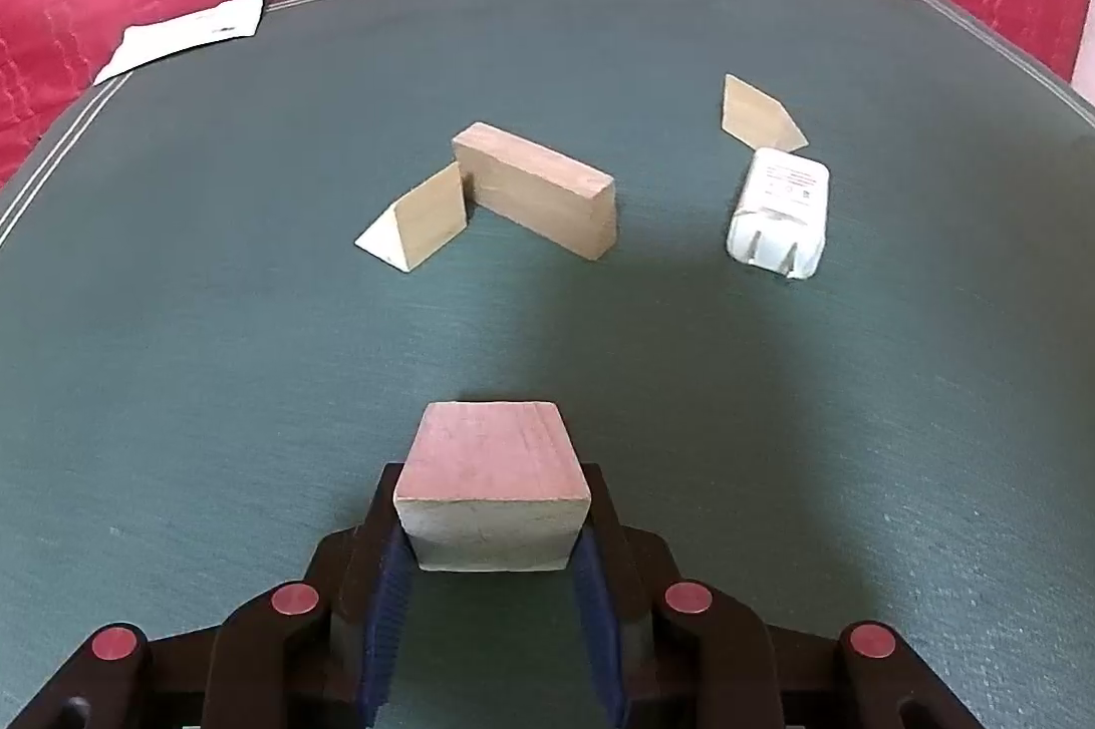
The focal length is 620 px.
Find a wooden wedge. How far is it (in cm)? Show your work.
Location: (418, 222)
Endpoints: (377, 257), (463, 188)
Span in pixels = √((463 − 377)² + (257 − 188)²) = 110 px
True span ≈ 3.6 cm
Depth = focal length × true span / span in pixels = 620 × 3.6 / 110 = 20.3 cm
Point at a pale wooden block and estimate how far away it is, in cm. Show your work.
Location: (491, 482)
Endpoints: (395, 486), (588, 486)
Span in pixels = 588 − 395 = 193 px
True span ≈ 3.2 cm
Depth = focal length × true span / span in pixels = 620 × 3.2 / 193 = 10.3 cm
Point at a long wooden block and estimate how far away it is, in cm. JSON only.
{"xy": [540, 187], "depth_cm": 18.9}
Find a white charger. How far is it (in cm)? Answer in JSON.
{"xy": [779, 227], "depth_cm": 17.5}
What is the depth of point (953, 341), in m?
0.160
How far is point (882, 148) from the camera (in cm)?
23.7
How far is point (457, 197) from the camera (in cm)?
20.2
